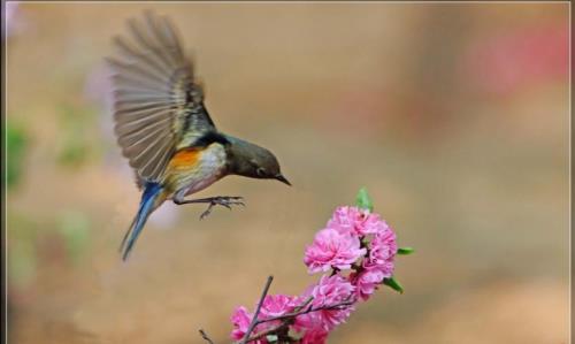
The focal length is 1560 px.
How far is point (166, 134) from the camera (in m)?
0.95
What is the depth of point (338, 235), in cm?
101.5
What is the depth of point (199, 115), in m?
0.95
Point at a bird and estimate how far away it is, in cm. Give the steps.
Location: (173, 125)
Endpoints: (129, 20), (209, 213)
Apparent span = √((209 − 129)² + (213 − 20)²) = 209 px
Actual span ≈ 12.8 cm
Distance = focal length × actual span / apparent span = 1560 × 12.8 / 209 = 95.5 cm
